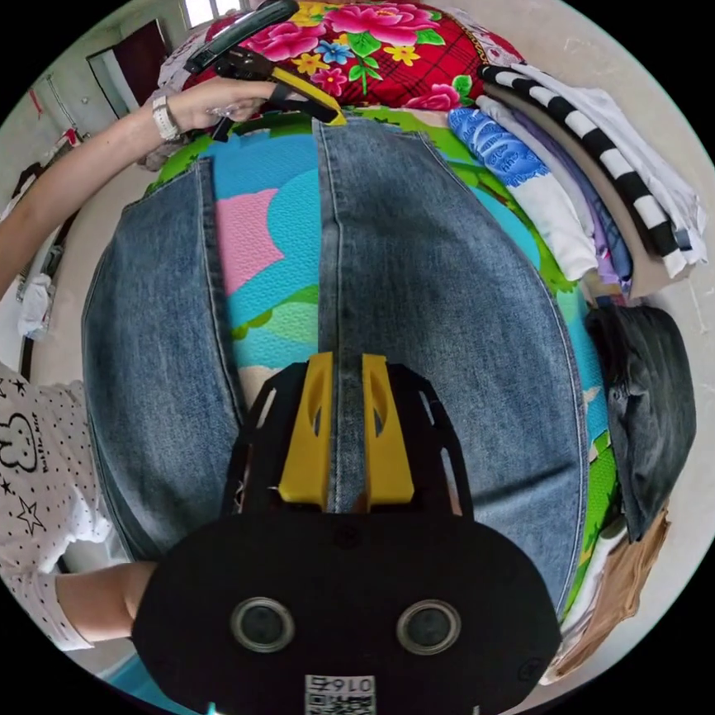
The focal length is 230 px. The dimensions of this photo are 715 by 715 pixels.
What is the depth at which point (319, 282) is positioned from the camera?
0.667 ft

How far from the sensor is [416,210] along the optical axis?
23.0 cm

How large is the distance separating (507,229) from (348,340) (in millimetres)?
267

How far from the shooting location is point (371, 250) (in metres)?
0.209

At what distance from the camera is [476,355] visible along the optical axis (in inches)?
7.60

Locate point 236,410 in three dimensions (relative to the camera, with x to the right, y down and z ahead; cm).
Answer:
(-10.0, 4.4, 17.5)

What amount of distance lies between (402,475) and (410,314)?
0.508 feet

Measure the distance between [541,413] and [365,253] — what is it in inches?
9.26

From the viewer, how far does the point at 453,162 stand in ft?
0.905

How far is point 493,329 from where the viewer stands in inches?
7.86

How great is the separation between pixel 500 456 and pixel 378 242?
9.20 inches

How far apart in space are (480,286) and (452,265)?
1.40 inches

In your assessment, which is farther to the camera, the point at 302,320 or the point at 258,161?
the point at 258,161

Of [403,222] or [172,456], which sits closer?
[172,456]

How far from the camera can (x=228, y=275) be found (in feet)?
0.697

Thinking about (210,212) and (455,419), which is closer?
(455,419)

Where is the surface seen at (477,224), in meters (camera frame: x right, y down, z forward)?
(0.144, -0.156, 0.229)

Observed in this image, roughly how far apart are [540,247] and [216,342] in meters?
0.411

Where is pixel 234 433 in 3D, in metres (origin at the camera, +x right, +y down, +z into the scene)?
(-0.100, 0.062, 0.168)

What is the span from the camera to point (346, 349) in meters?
0.186

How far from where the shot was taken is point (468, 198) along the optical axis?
244mm
